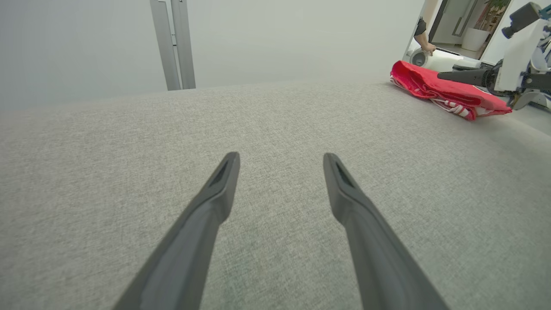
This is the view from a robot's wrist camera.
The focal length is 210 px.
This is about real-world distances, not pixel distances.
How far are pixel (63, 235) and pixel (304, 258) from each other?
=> 145 mm
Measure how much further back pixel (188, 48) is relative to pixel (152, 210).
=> 423 mm
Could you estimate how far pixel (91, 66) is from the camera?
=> 482 mm
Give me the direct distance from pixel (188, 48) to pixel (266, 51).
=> 234 mm
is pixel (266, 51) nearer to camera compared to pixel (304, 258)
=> no
